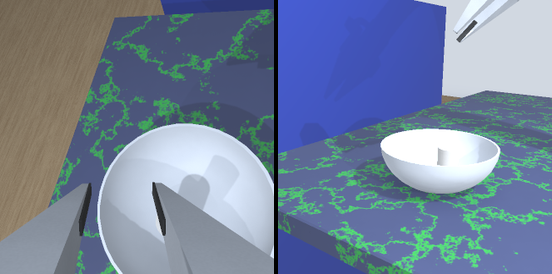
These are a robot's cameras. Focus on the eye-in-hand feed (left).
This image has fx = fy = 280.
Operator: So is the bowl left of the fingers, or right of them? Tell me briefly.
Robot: Should be right.
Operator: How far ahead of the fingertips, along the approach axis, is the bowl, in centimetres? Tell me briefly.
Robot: Approx. 17.8 centimetres.
